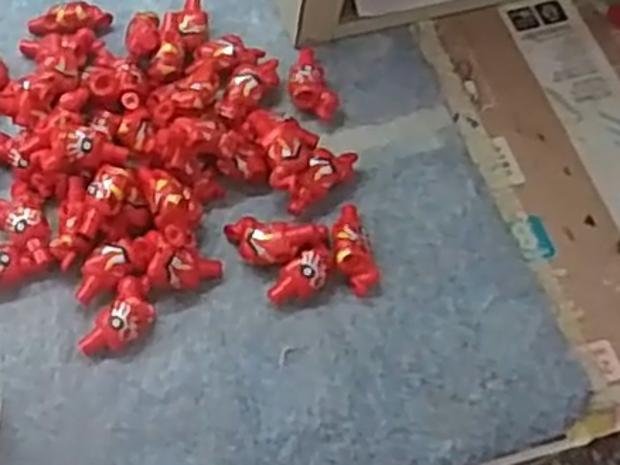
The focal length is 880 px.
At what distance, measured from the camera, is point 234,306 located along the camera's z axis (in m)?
0.364

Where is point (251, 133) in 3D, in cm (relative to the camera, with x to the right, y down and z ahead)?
(-2.5, -4.2, 37.7)

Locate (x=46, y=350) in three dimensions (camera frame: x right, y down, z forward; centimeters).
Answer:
(-10.6, 4.8, 34.8)

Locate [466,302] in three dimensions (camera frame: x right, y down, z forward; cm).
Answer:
(6.2, 2.8, 37.7)

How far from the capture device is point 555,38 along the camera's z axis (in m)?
0.438

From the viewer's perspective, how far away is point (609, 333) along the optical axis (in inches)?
15.05

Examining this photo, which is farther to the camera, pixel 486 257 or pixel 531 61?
pixel 531 61

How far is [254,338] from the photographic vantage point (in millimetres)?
360

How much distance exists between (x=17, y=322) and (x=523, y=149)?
0.764 feet

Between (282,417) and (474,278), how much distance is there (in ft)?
0.327

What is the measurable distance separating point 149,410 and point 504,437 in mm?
136

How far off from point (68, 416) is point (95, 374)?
18 mm

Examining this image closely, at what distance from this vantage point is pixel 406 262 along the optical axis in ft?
1.251

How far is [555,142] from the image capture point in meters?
0.413

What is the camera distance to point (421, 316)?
1.226 ft

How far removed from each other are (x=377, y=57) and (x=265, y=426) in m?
0.180

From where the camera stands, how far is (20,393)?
341 mm

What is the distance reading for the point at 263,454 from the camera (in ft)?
1.127

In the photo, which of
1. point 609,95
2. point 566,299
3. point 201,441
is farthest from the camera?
point 609,95

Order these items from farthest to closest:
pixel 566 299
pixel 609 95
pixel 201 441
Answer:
1. pixel 609 95
2. pixel 566 299
3. pixel 201 441

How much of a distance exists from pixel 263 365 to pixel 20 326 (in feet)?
0.326

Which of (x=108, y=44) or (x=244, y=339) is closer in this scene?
(x=244, y=339)

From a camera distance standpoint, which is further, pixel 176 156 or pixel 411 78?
pixel 411 78
